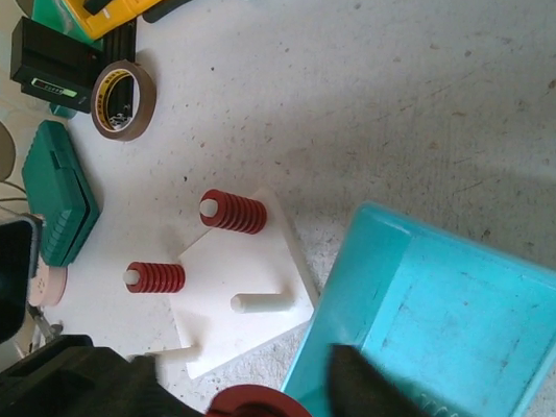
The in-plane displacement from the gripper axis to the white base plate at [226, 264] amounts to 1 centimeter to the left and 12 centimeters down.
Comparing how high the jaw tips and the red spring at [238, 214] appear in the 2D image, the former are lower.
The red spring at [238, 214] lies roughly 23 centimeters from the fingertips.
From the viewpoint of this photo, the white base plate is 37 centimeters away.
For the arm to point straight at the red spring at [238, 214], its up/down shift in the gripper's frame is 6 centimeters down.
